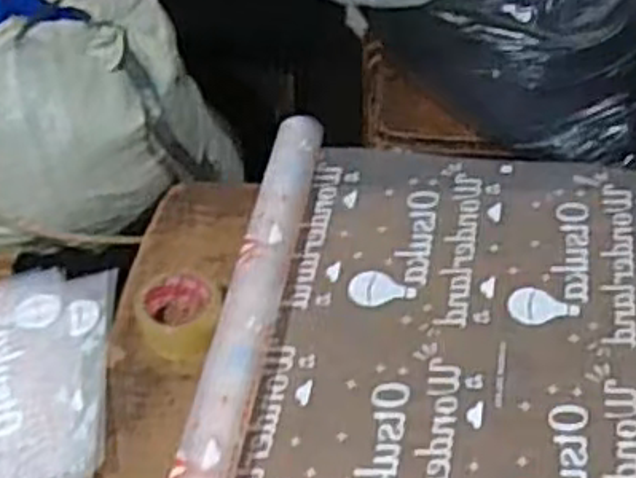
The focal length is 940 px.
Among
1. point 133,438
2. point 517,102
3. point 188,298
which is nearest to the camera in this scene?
point 133,438

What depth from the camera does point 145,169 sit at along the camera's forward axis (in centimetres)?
119.5

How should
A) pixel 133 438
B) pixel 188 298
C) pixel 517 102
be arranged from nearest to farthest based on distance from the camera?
pixel 133 438 → pixel 188 298 → pixel 517 102

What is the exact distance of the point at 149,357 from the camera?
3.363ft

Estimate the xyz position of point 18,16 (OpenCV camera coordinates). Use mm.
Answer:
(-368, -273, 1160)

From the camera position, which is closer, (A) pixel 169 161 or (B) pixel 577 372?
(B) pixel 577 372

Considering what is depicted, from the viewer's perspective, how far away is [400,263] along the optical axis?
1112 millimetres

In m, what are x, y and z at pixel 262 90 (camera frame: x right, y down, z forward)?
(-0.098, -0.261, 1.656)

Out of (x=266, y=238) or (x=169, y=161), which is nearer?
(x=266, y=238)

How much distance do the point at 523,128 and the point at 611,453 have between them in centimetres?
45.4

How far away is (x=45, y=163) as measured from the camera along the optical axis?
1101 millimetres

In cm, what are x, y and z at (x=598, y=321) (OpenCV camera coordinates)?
(30.8, 9.0, 103.7)

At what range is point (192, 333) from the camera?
1.03 m

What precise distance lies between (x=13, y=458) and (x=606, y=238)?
71.2 centimetres

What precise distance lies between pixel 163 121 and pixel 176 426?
0.39 metres

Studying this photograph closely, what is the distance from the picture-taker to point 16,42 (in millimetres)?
1122

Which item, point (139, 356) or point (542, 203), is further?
point (542, 203)

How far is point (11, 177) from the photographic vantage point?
1.12 m

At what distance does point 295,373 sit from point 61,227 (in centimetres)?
37.5

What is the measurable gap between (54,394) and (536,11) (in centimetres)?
69.1

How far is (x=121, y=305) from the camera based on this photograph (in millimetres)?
1086

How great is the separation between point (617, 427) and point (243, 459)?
376mm

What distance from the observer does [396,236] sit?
1.14 meters
